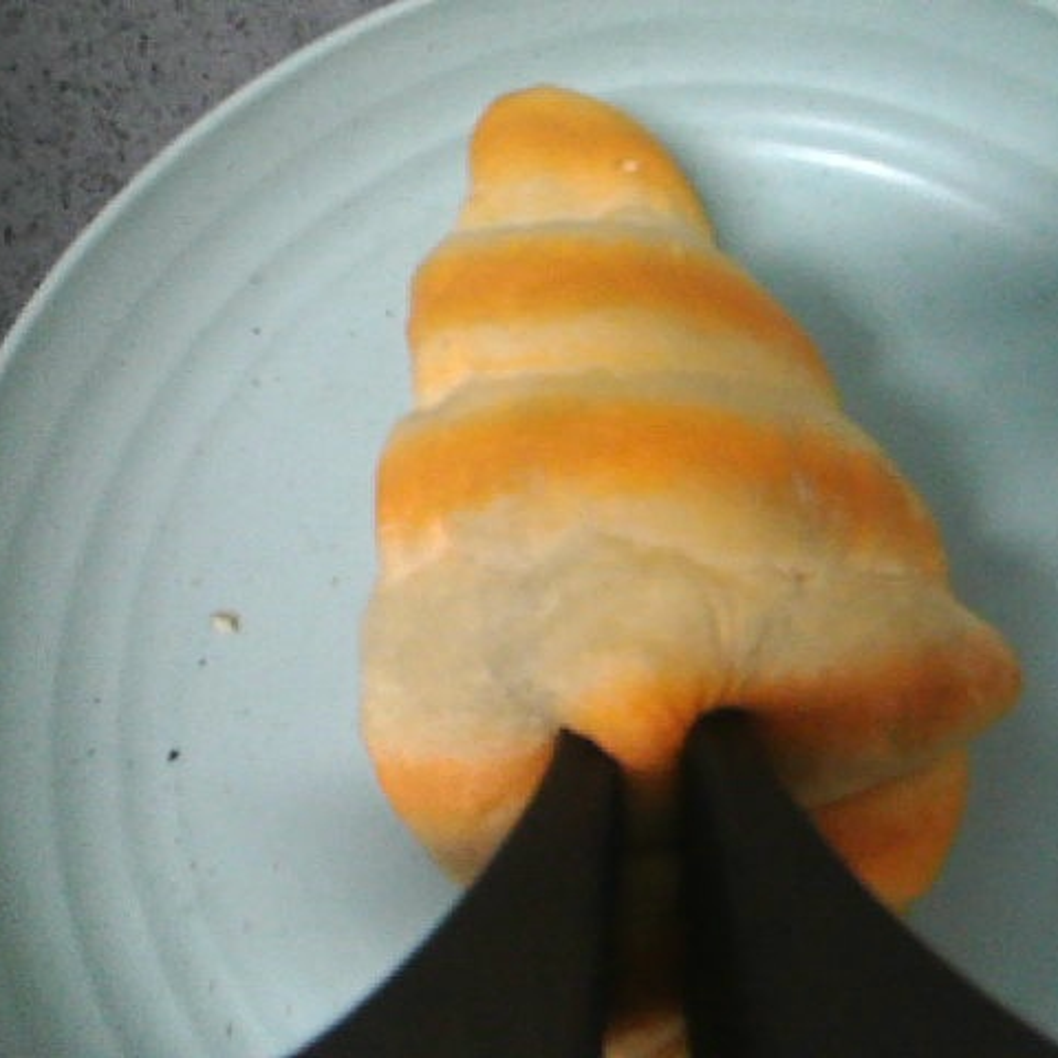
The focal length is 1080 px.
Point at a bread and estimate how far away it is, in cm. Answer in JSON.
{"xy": [642, 530], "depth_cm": 11.2}
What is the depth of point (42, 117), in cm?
19.1
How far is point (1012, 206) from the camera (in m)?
0.15
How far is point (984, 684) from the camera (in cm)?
12.4
